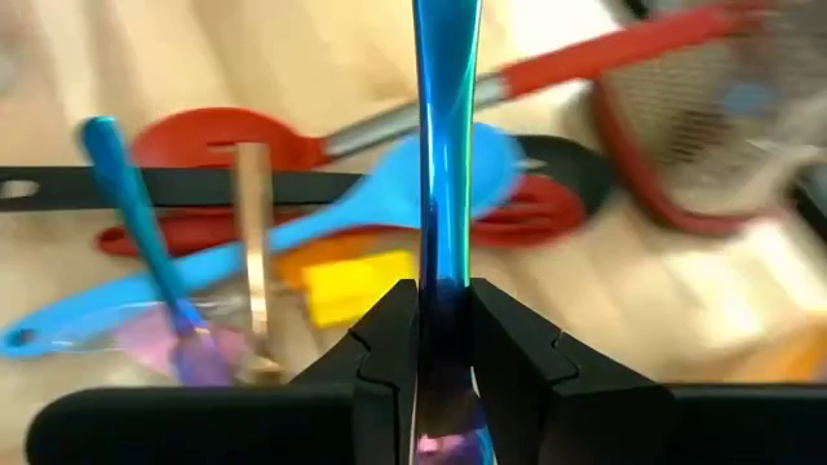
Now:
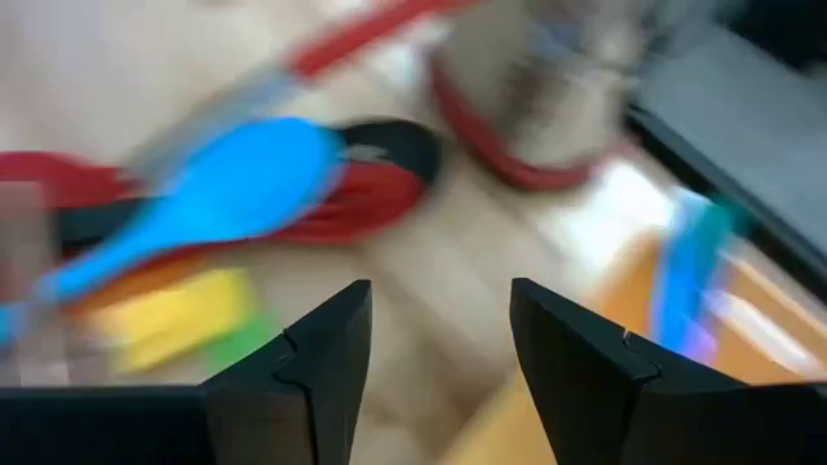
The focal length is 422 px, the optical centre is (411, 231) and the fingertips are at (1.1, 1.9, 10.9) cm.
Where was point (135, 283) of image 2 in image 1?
[323, 249]
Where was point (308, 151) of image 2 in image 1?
[497, 158]
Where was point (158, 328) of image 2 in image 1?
[347, 293]
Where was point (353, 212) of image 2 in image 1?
[519, 218]
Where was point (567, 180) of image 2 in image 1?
[718, 230]
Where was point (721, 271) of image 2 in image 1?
out of view
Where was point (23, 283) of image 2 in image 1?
[253, 228]
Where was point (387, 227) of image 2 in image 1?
[539, 239]
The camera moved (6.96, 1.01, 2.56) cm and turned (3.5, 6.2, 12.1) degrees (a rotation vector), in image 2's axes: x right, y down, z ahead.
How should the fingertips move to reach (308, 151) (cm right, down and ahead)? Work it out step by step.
Match in image 1: (497, 158)
Lens distortion: small
Corrected for the turn = (497, 158) rotated by (-3.5, -6.2, -12.1) degrees = (436, 174)
Parallax in x = 436 - 308 = 128 px
Pixels from centre = 436 - 411 = 25 px
Depth = (focal length · move right - pixels from centre · move ahead) / parallax = (422 · 6.96 - 25 · 2.56) / 128 = (2937.12 - 64) / 128 = 2873.12 / 128 = 22.4 cm
Right of the camera = (x - centre x) · depth / focal length = (308 - 411) · 22.4 / 422 = -5.5 cm
Down from the camera = (y - centre y) · depth / focal length = (151 - 231) · 22.4 / 422 = -4.2 cm
Offset = (right, down, depth) - fingertips = (-5.5, -4.2, 22.4) - (1.1, 1.9, 10.9) = (-6.6, -6.1, 11.5) cm
Between the fingers? no
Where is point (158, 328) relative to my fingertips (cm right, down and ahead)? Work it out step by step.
Match in image 1: (347, 293)
Lens distortion: small
Corrected for the turn = (347, 293) rotated by (-3.5, -6.2, -12.1) degrees = (316, 338)
Parallax in x = 316 - 158 = 158 px
Pixels from centre = 316 - 411 = -95 px
Depth = (focal length · move right - pixels from centre · move ahead) / parallax = (422 · 6.96 - (-95) · 2.56) / 158 = (2937.12 - (-243.2)) / 158 = 3180.32 / 158 = 20.1 cm
Right of the camera ≈ -12.2 cm
Down from the camera ≈ 4.7 cm
Offset = (right, down, depth) - fingertips = (-12.2, 4.7, 20.1) - (1.1, 1.9, 10.9) = (-13.3, 2.8, 9.2) cm
Between the fingers? no
